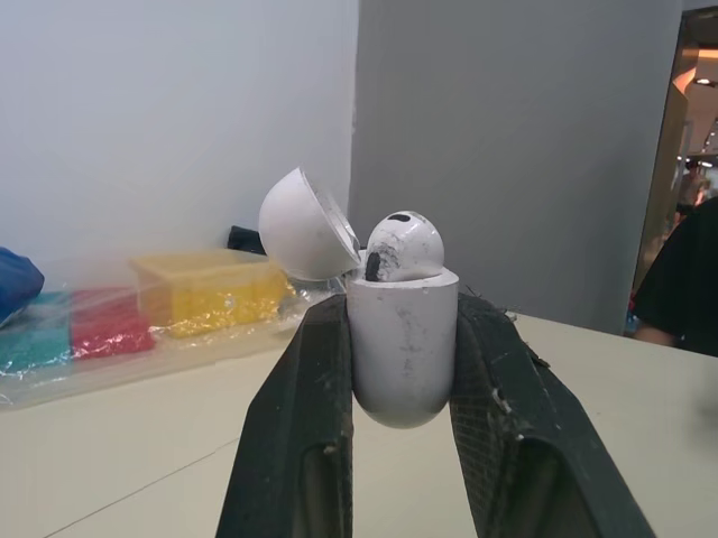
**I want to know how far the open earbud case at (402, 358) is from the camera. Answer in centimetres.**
roughly 8 cm

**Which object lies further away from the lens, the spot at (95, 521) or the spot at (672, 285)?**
the spot at (672, 285)

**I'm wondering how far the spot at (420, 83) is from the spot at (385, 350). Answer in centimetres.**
roughly 85 cm

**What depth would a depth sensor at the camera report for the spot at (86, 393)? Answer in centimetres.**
roughly 36 cm

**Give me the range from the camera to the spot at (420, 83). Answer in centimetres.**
roughly 83 cm

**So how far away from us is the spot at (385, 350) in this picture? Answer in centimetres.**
roughly 8 cm

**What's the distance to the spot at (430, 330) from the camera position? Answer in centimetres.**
roughly 8 cm

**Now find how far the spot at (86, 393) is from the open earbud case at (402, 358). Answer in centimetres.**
roughly 37 cm

